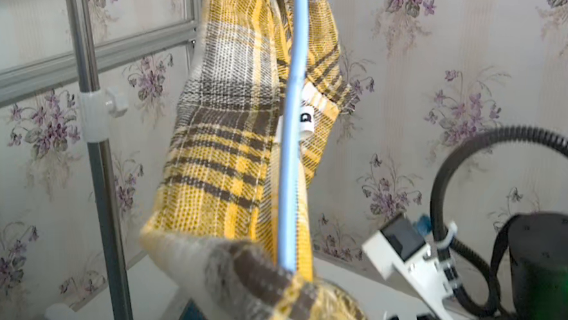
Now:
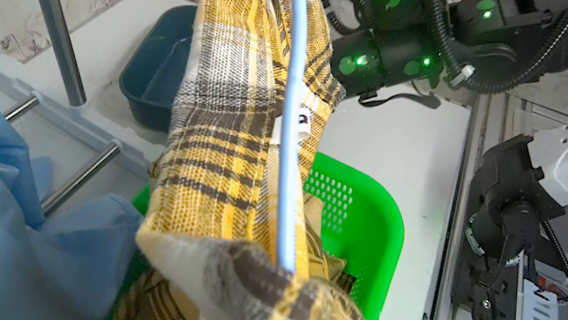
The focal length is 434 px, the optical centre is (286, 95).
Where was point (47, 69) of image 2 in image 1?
[100, 314]
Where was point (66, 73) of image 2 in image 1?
out of view
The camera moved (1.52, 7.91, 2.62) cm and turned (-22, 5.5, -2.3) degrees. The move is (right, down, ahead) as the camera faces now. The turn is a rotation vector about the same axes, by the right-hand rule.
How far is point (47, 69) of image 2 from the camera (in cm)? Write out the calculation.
Match in image 1: (100, 314)
Lens distortion: small, but non-square pixels can throw off triangulation
Depth ≈ 72.7 cm
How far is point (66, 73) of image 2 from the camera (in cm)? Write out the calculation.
Match in image 1: out of view, so can't triangulate
Depth ≈ 55.2 cm
